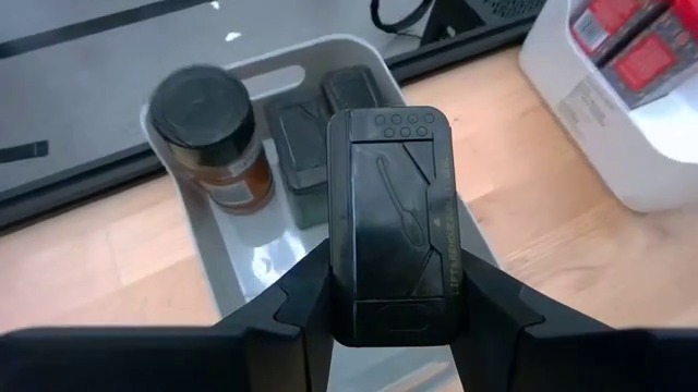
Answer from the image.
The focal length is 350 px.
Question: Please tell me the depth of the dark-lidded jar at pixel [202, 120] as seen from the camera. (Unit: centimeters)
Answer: About 15.6 centimeters

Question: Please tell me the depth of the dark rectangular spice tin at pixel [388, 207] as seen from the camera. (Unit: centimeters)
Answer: About 8.1 centimeters

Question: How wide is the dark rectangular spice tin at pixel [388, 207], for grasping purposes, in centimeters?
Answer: About 2.9 centimeters

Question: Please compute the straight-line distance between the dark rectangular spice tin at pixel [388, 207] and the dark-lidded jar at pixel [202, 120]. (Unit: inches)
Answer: About 4.4 inches

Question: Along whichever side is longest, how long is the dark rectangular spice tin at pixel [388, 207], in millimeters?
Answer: About 55 millimeters

